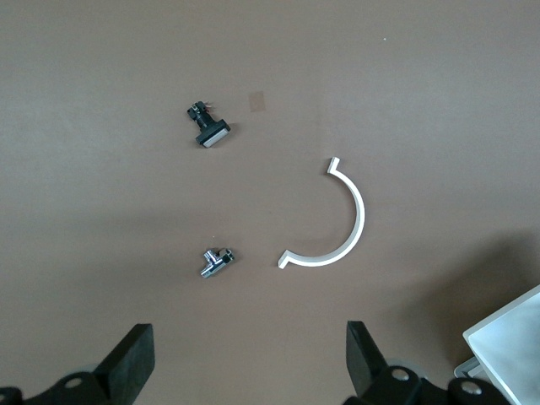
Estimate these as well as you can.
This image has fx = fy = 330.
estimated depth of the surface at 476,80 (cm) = 50.0
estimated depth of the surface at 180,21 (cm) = 48.3
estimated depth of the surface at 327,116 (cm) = 50.6
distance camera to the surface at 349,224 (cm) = 53.2
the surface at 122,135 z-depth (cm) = 50.8
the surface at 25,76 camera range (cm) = 49.3
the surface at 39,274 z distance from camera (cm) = 54.0
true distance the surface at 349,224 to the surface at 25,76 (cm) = 55.1
